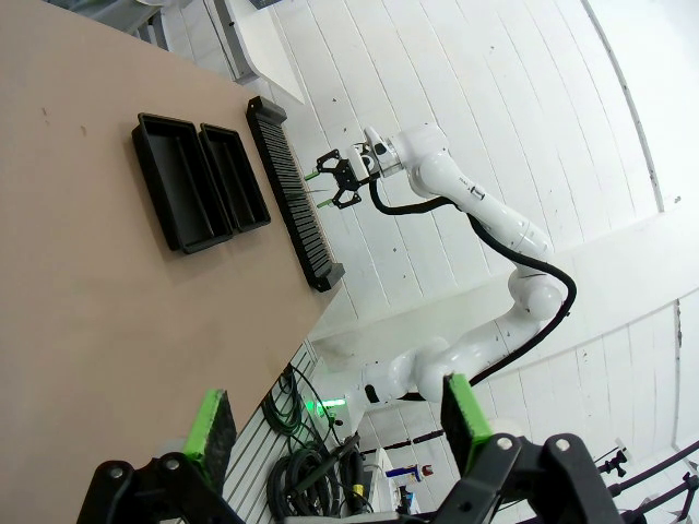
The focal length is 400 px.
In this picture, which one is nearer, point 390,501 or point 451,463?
point 390,501

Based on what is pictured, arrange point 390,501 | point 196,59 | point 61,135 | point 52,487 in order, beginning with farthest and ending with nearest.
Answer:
point 196,59 > point 390,501 > point 61,135 > point 52,487

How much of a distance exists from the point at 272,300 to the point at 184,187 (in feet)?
0.850

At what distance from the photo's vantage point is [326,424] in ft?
3.256

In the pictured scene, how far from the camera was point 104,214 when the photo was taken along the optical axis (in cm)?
35.6

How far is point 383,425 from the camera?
7.182 feet

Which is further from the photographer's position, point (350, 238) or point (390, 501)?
point (350, 238)

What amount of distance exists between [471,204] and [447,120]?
1269 millimetres

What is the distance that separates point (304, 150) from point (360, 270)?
72.3 cm

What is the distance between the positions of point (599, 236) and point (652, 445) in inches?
67.37

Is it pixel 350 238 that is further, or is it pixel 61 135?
pixel 350 238

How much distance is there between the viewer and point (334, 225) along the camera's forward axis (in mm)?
2103

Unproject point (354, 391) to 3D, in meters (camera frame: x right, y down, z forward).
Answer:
(0.016, 0.327, 1.003)

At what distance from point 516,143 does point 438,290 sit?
89.1cm

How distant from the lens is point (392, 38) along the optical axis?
186.8cm

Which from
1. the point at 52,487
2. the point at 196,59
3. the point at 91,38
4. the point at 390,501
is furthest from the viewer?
the point at 196,59

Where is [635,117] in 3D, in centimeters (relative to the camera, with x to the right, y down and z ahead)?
(160.2, -83.4, 168.0)

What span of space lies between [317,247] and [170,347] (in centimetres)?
59.7

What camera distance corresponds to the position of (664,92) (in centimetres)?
157.8

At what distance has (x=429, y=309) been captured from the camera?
2.056 m

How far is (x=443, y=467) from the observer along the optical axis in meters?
2.223

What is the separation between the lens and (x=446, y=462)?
2210mm

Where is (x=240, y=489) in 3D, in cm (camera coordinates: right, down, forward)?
(-19.4, 40.3, 61.9)
